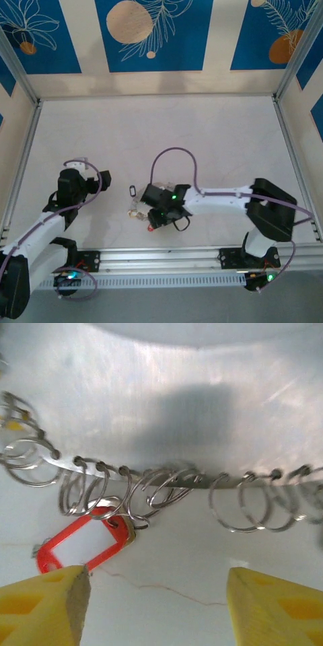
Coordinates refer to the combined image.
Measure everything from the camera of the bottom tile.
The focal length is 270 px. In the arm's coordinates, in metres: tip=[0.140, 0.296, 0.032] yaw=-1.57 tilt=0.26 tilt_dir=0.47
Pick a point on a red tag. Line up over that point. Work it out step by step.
Red tag: at (79, 548)
Going straight down, the gripper lands at: (164, 550)
Error right in the picture ≈ -0.039 m
Error up in the picture ≈ -0.002 m
Picture right, in the arm's axes = (cos(yaw), sin(yaw)) = (cos(-1.57), sin(-1.57)) = (0.001, -1.000)
Picture up, in the arm's axes = (-sin(yaw), cos(yaw)) = (1.000, 0.001)
Move = error right × picture right + error up × picture up = -0.039 × (0.001, -1.000) + (-0.002) × (1.000, 0.001) = (-0.002, 0.039) m
Target = tip + move = (0.140, 0.296) + (-0.002, 0.039) = (0.138, 0.335) m
Distance to move = √((-0.002)² + 0.039²) = 0.039 m
Lined up already (within 0.02 m)? 0.039 ≥ 0.02, so no
